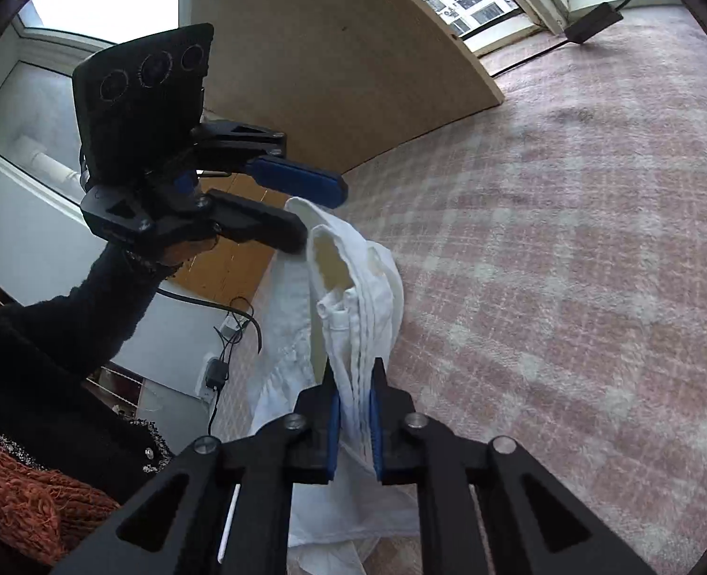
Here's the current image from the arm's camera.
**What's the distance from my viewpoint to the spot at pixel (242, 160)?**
6.3 inches.

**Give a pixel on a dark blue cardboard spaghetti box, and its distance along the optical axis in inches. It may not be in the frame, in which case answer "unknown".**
unknown

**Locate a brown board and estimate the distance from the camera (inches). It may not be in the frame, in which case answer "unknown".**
(329, 69), 11.0 inches

